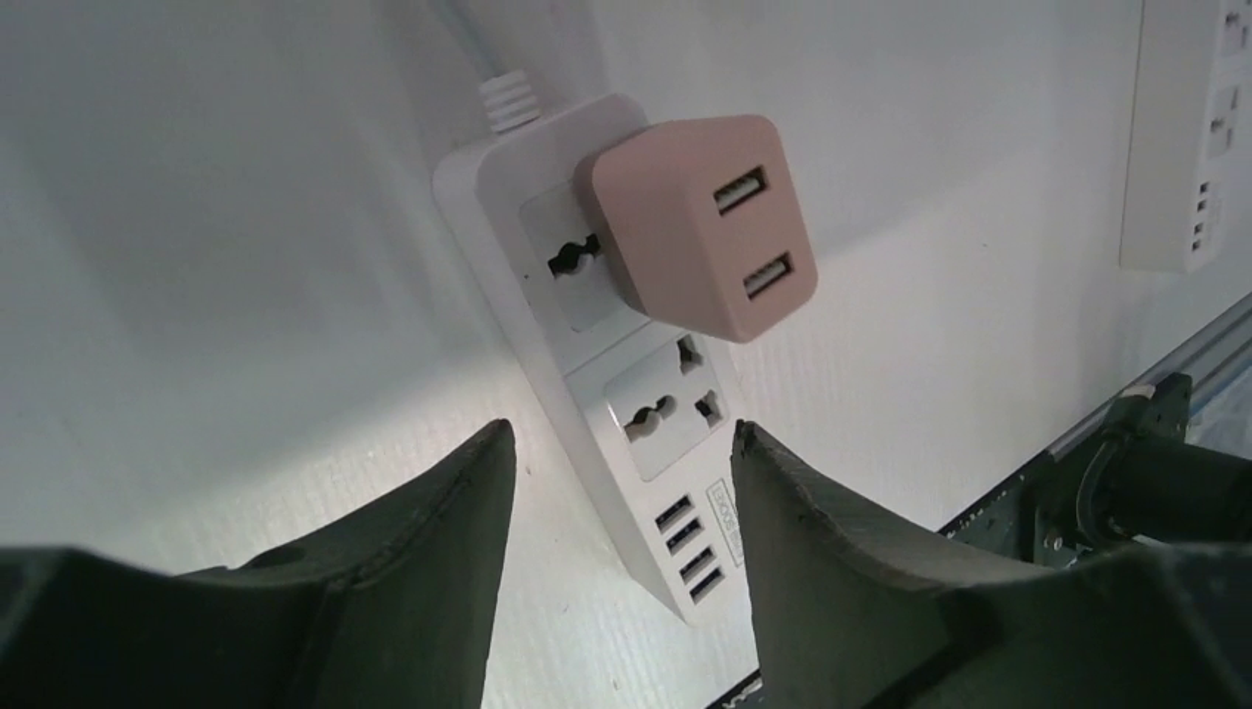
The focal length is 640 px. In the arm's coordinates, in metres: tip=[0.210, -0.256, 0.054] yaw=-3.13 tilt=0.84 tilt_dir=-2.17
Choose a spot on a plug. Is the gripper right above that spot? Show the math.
Plug: pixel (688, 191)
Spot straight below the gripper: (587, 413)
Error right in the image ≈ -0.004 m
Error up in the image ≈ 0.054 m
Image right, in the arm's axes = (cos(yaw), sin(yaw)) = (cos(-3.13), sin(-3.13)) = (-1.000, -0.012)
Image up, in the arm's axes = (-sin(yaw), cos(yaw)) = (0.012, -1.000)
Move = error right * image right + error up * image up = -0.004 * (-1.000, -0.012) + 0.054 * (0.012, -1.000) = (0.005, -0.054) m
New position = tip + move = (0.210, -0.256) + (0.005, -0.054) = (0.215, -0.310) m
Distance to move = sqrt(0.005^2 + (-0.054)^2) = 0.054 m
Lined up (within 0.02 m)? 0.054 >= 0.02, so no
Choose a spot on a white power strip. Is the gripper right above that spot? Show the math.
White power strip: pixel (632, 380)
Spot straight below the gripper: (587, 413)
Error right in the image ≈ 0.013 m
Error up in the image ≈ 0.007 m
Image right, in the arm's axes = (cos(yaw), sin(yaw)) = (cos(-3.13), sin(-3.13)) = (-1.000, -0.012)
Image up, in the arm's axes = (-sin(yaw), cos(yaw)) = (0.012, -1.000)
Move = error right * image right + error up * image up = 0.013 * (-1.000, -0.012) + 0.007 * (0.012, -1.000) = (-0.013, -0.007) m
New position = tip + move = (0.210, -0.256) + (-0.013, -0.007) = (0.197, -0.263) m
Distance to move = sqrt((-0.013)^2 + (-0.007)^2) = 0.015 m
Lined up (within 0.02 m)? 0.015 < 0.02, so yes
